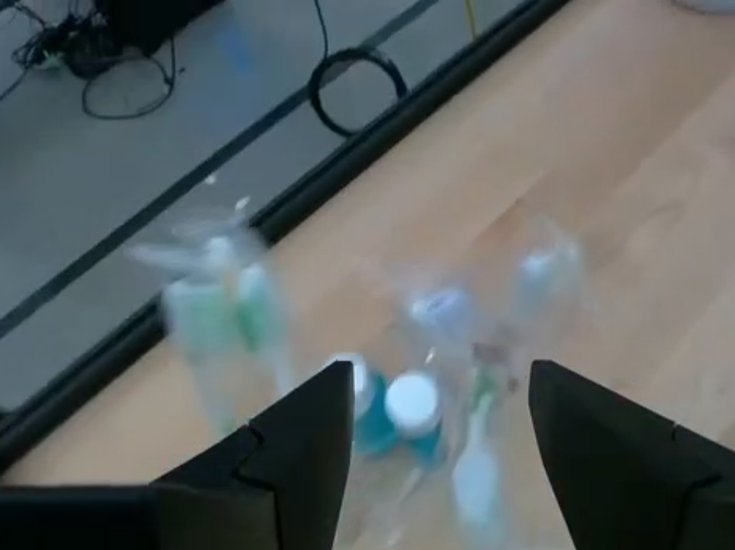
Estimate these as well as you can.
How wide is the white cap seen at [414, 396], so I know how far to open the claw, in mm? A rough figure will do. About 23 mm.
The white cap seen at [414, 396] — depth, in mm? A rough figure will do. About 213 mm.
